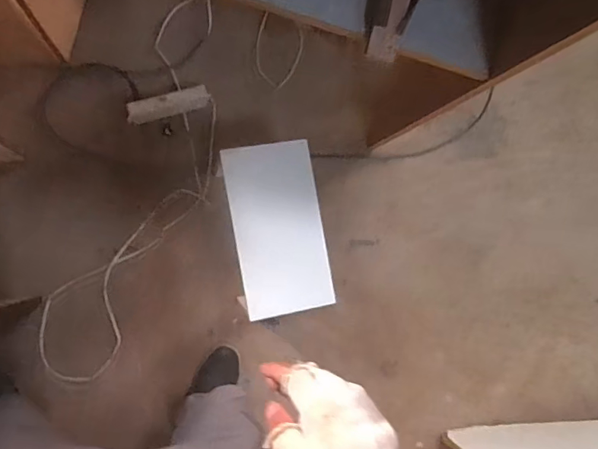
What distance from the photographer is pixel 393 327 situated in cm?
121.2

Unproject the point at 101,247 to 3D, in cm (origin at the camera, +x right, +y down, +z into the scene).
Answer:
(-48.8, 5.5, 109.1)

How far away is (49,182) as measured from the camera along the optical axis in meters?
1.054

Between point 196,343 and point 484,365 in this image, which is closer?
point 196,343

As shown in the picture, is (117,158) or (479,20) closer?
(479,20)

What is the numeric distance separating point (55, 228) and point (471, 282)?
1090mm

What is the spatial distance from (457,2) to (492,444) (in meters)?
1.010

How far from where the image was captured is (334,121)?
3.925 feet

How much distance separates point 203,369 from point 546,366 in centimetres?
94.5

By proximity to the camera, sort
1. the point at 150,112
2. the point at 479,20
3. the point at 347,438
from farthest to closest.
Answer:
the point at 150,112, the point at 479,20, the point at 347,438

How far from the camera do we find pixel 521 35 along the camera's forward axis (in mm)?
736

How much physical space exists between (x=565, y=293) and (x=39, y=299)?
137.4 centimetres

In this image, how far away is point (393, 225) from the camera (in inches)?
47.90

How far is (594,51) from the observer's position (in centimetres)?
125.7

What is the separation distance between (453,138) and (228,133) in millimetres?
591

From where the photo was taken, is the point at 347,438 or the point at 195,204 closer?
the point at 347,438

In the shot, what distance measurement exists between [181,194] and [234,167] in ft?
0.876

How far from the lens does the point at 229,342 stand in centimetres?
110.2

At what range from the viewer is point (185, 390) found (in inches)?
42.29

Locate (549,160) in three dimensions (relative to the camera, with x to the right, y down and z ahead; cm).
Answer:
(71.0, -18.2, 131.7)

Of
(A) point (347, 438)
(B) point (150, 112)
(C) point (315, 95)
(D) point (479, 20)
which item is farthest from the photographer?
(C) point (315, 95)

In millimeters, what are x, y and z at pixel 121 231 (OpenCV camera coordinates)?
(-441, 16, 1101)

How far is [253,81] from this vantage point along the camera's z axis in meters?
1.141
